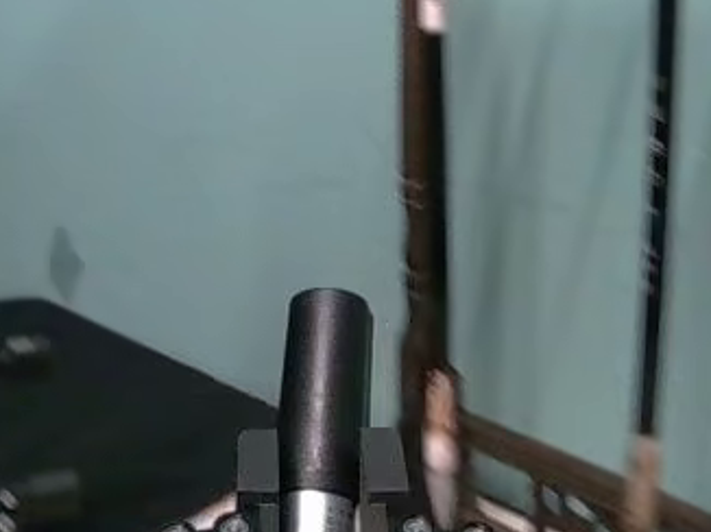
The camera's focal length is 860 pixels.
Measured from the camera, pixel column 107, row 291 is 74.5 cm away.
Seen from the camera, pixel column 88, row 365 lies at a depth of 67.7 cm.
Pixel column 288, row 273 is farther from the camera than the marker near column 328, row 380 by 40.7 cm.
Measured from the camera, pixel column 251, row 275 is 60.7 cm away.
Measured from the camera, pixel column 699, row 232 is 39.0 cm away.
Between pixel column 55, row 195 and pixel column 548, row 295, the more distant from the lens is pixel column 55, row 195.
